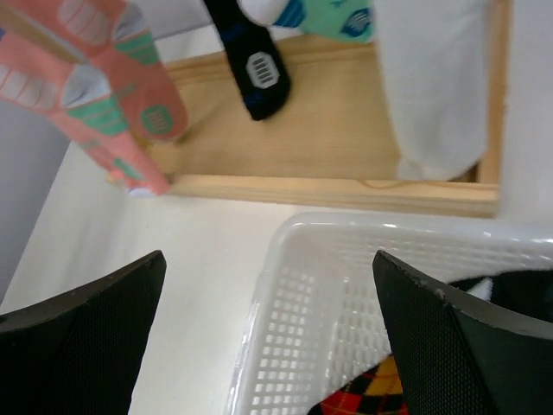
> how far pixel [411, 166] from pixel [404, 306]
1: 377 millimeters
2: 257 millimeters
2: 257 millimeters
> What is the distance between pixel [404, 287] and pixel [159, 186], measured point to point?
1: 571 millimeters
2: 406 millimeters
2: 406 millimeters
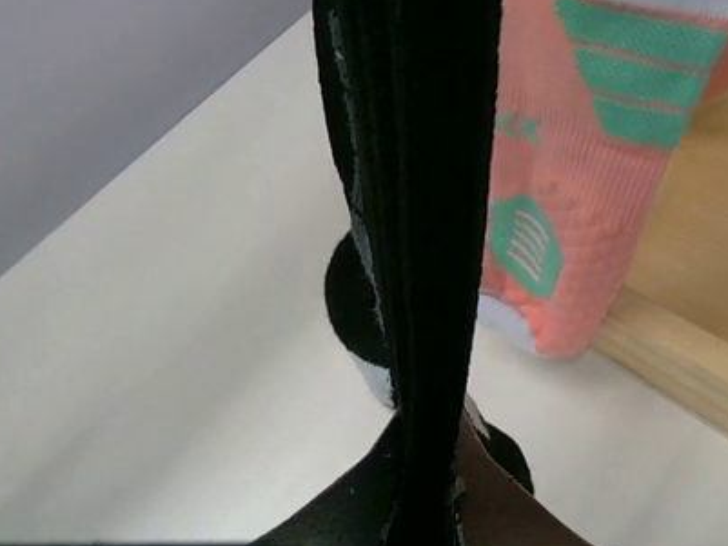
> how far pixel [186, 274] from pixel [164, 127]
1: 238 millimeters
2: 130 millimeters
1: 238 millimeters
> What is the distance between pixel [276, 258] and pixel [580, 320], measured point to point?
1: 486 millimeters
2: 131 millimeters
3: 252 millimeters
3: 252 millimeters
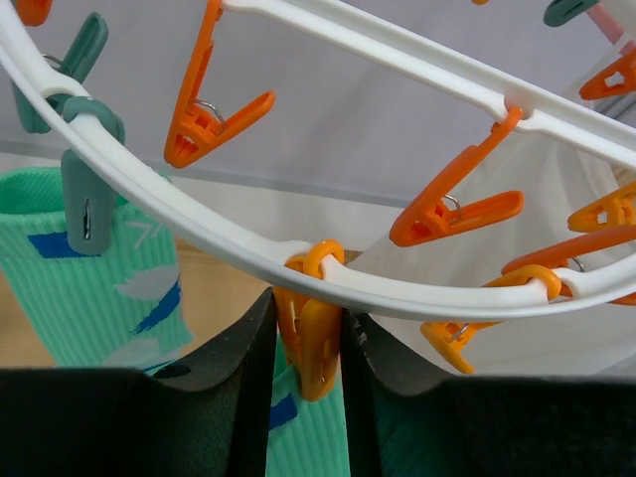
> how far pixel [213, 175] from pixel [335, 80]
1: 42 millimeters
2: 75 millimeters
3: 136 millimeters
4: 246 millimeters
4: 246 millimeters
> What is the distance between pixel [228, 298] and pixel [131, 356], measured point to point?
1: 286 millimeters
2: 175 millimeters
3: 107 millimeters
1: 286 millimeters
